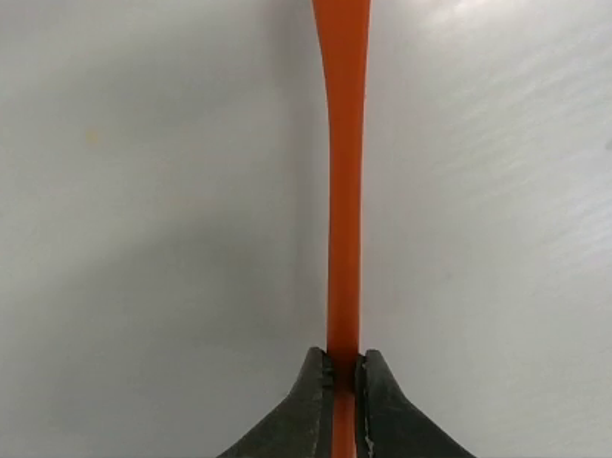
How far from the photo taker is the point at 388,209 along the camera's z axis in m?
0.16

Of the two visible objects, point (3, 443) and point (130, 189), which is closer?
point (130, 189)

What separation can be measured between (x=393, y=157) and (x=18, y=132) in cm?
9.8

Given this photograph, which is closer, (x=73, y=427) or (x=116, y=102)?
(x=116, y=102)

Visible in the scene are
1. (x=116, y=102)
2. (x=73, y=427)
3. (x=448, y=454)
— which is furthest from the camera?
(x=73, y=427)

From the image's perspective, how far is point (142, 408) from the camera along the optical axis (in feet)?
0.60

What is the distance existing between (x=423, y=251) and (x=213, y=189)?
0.196ft

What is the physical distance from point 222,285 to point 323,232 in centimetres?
3.3

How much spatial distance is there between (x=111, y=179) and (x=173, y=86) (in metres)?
0.03

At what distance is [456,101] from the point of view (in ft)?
0.49

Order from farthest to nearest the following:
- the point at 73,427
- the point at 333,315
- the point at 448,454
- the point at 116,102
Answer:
the point at 73,427 → the point at 116,102 → the point at 333,315 → the point at 448,454

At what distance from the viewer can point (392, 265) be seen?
0.16m

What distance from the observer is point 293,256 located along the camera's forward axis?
16.4 centimetres

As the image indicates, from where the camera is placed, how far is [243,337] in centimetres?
17.2

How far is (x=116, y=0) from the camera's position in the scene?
0.485ft

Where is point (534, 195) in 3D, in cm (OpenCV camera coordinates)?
(6.2, -0.9, 15.4)

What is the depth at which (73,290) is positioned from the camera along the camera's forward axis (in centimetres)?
17.1

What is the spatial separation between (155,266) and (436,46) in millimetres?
96

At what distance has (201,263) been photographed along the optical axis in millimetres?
166

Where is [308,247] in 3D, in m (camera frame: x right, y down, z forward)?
(0.001, 0.005, 0.163)

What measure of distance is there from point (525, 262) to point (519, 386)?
41 mm

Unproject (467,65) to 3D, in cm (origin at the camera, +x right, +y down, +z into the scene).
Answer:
(4.1, -4.1, 14.6)
